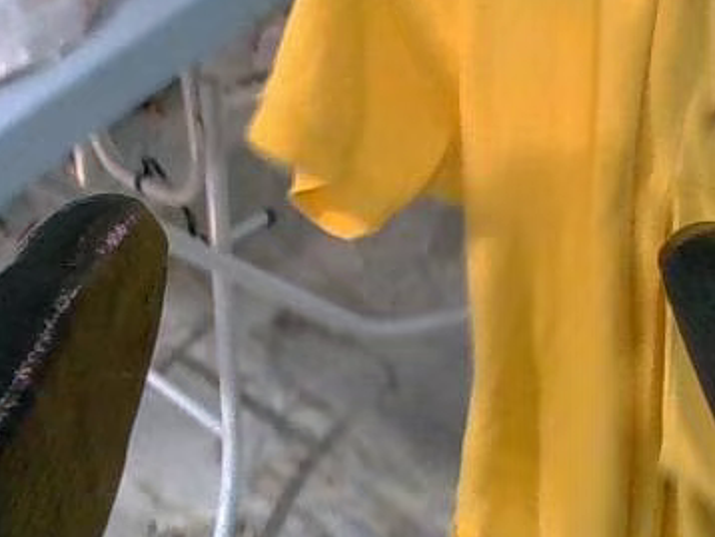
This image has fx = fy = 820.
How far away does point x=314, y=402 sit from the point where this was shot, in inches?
Looks like 47.1 inches.
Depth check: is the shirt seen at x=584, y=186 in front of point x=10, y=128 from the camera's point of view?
yes
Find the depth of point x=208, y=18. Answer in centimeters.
The camera is 59.1 centimeters from point x=208, y=18.
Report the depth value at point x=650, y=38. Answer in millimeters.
Approximately 271 millimeters.
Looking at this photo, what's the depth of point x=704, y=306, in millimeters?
Somewhere near 92 millimeters.
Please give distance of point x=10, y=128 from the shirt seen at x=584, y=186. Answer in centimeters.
37.4 centimeters
